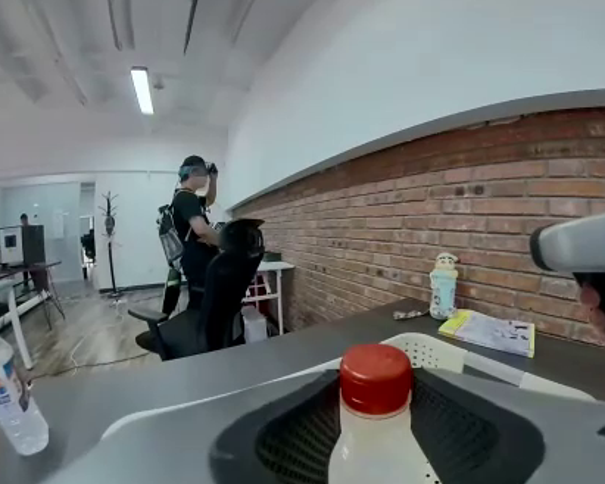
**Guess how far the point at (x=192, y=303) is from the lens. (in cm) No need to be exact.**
170

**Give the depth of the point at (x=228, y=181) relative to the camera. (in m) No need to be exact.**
4.11

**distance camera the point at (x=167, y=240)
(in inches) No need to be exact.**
66

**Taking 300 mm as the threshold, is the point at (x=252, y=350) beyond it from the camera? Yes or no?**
Yes

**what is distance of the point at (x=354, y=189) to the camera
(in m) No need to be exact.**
1.19

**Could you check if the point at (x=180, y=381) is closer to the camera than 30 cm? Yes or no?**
No

